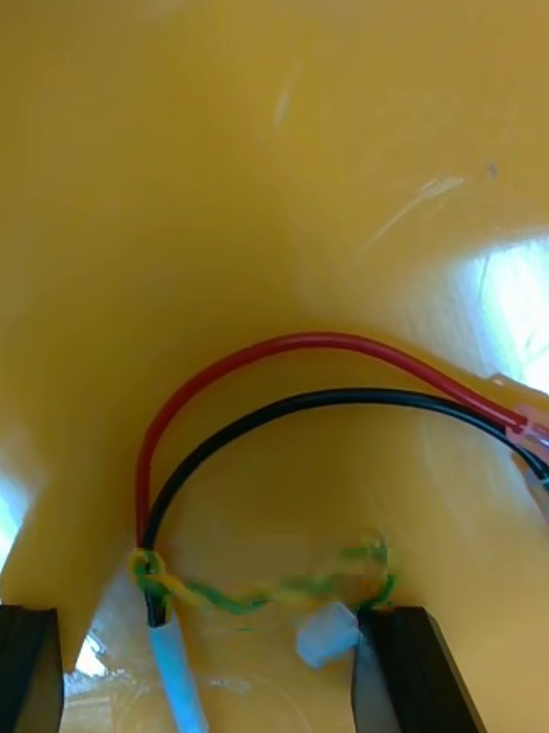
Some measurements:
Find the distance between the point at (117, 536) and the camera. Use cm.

approx. 9.8 cm

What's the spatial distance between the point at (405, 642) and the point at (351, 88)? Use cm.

approx. 7.4 cm

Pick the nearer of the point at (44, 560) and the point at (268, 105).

the point at (268, 105)

